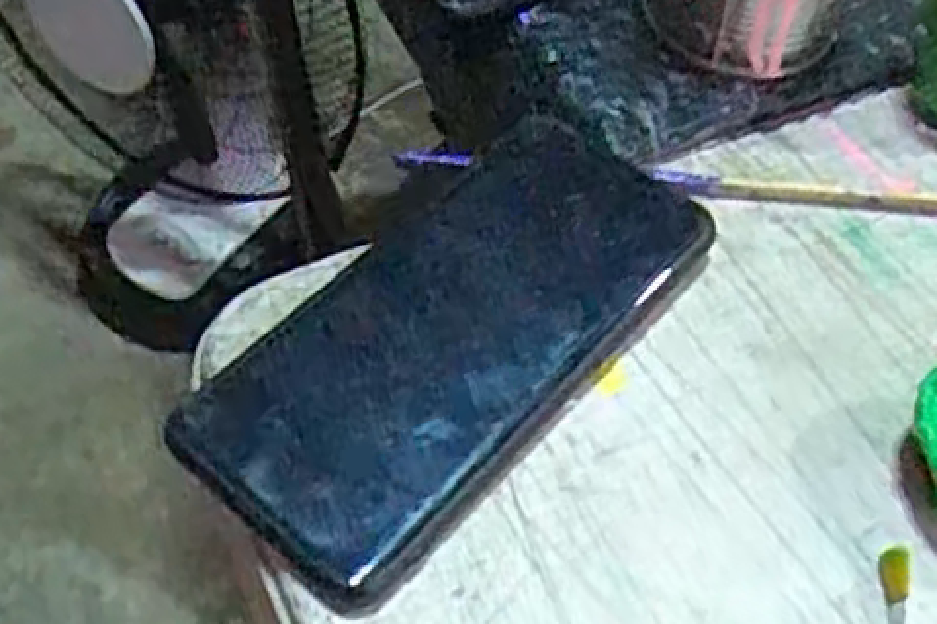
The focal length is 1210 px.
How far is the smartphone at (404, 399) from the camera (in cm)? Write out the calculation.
Opposite edges: (617, 158), (252, 533)
True span across the line of sight ≈ 15.1 cm
Span in pixels = √((617 − 252)² + (533 − 158)²) = 523 px
Distance from the camera = focal length × true span / span in pixels = 1210 × 15.1 / 523 = 34.9 cm
